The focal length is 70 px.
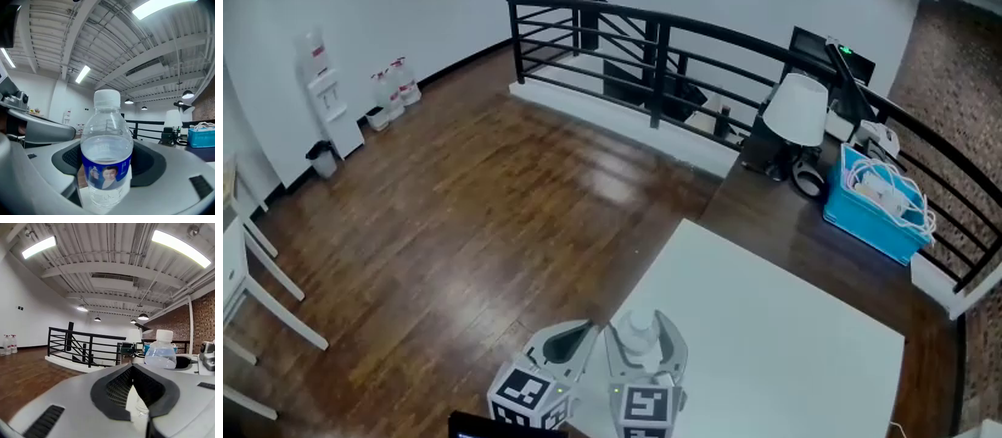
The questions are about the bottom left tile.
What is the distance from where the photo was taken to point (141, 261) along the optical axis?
4.162ft

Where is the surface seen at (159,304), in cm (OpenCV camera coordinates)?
(247.8, -128.0, 286.6)

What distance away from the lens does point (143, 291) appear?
235.4 centimetres

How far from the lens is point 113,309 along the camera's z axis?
4.735 metres

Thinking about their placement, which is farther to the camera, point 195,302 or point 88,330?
point 88,330

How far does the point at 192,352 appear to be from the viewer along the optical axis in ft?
3.831

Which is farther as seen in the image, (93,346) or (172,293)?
(93,346)

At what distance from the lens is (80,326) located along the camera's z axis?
5.350m

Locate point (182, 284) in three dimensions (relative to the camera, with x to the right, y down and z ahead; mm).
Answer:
(2081, -1399, 1204)

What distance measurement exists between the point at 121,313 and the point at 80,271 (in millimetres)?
3425

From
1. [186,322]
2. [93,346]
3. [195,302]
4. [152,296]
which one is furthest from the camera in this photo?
[93,346]

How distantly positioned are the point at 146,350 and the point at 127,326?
423.5 centimetres

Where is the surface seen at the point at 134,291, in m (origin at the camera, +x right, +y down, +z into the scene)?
(1.035, -1.605, 2.675)

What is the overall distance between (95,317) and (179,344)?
5136mm

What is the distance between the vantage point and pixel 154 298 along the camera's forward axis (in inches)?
106.67

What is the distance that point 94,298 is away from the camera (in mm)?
3393

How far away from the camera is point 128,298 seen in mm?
3145

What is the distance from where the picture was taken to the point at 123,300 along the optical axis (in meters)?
3.190

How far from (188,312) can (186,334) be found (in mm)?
755

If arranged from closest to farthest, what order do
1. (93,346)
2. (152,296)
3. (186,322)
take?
(186,322), (152,296), (93,346)

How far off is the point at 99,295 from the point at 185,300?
3.586 m

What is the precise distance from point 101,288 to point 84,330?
11.525 feet

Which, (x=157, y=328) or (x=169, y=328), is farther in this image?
(x=157, y=328)
